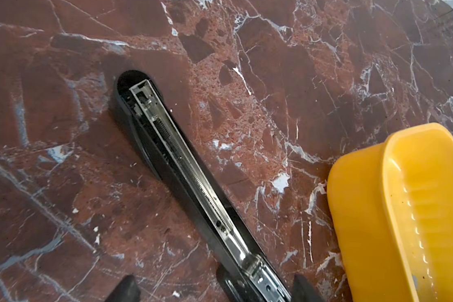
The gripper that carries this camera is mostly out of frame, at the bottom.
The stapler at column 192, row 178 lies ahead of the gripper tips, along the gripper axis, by 3.2 inches.
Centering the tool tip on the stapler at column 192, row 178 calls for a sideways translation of 0.5 inches left.
